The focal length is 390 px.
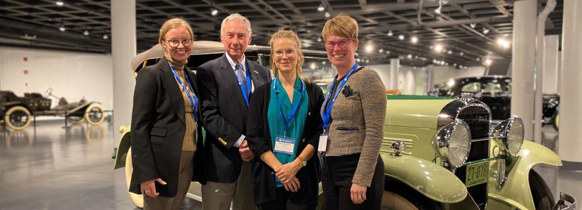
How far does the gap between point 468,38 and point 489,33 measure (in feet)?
5.49

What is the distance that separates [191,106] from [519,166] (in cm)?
249

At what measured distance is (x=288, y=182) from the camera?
1.92m

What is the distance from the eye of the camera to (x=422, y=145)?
2649mm

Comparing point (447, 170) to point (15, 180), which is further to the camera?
point (15, 180)

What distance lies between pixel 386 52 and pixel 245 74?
798 inches

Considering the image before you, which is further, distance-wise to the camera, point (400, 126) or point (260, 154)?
point (400, 126)

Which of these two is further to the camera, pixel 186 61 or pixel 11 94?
pixel 11 94

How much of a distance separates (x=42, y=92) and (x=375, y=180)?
18205 millimetres

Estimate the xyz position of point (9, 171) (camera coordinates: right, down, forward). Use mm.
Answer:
(-4332, 1022, 6042)

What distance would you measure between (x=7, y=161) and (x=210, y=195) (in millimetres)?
6614

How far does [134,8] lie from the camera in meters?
7.26

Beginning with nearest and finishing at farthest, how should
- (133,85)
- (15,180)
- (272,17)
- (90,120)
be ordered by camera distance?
(15,180) < (133,85) < (272,17) < (90,120)

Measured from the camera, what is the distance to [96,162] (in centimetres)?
671

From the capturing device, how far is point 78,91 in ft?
58.6

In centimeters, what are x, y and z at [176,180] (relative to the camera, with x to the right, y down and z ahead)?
(-58, 38, 199)

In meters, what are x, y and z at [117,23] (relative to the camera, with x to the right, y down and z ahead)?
(-3.15, -1.48, 7.14)

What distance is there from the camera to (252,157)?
2.11 m

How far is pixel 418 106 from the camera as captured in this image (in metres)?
2.74

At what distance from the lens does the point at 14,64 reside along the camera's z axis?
15.6 meters

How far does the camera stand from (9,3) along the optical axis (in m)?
9.68

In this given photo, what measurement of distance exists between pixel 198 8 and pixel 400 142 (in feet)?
29.8

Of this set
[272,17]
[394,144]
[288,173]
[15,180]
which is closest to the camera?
[288,173]
